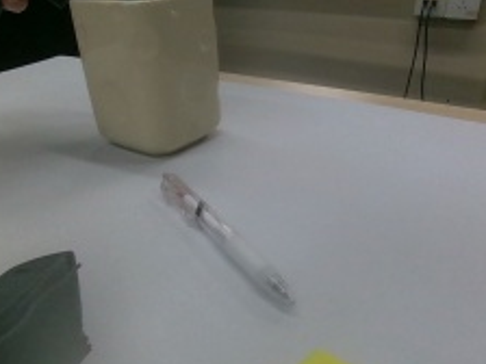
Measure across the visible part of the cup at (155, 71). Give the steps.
True size ≈ 9.5 cm
Endpoints: (87, 79), (217, 64)
Size in pixels = √((217 − 87)² + (79 − 64)²) = 131 px
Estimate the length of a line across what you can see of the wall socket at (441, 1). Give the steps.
True size ≈ 17.2 cm
Endpoints: (415, 0), (480, 4)
Size in pixels = √((480 − 415)² + (4 − 0)²) = 65 px
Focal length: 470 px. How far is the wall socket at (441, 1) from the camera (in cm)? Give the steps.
Depth = focal length × true size ÷ size in pixels = 470 × 17.2 ÷ 65 = 124.4 cm
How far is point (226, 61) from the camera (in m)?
1.742
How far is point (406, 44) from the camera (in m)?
1.413
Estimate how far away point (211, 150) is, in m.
0.360
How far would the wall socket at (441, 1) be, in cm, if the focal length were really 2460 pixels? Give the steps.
Depth = focal length × true size ÷ size in pixels = 2460 × 17.2 ÷ 65 = 651.0 cm
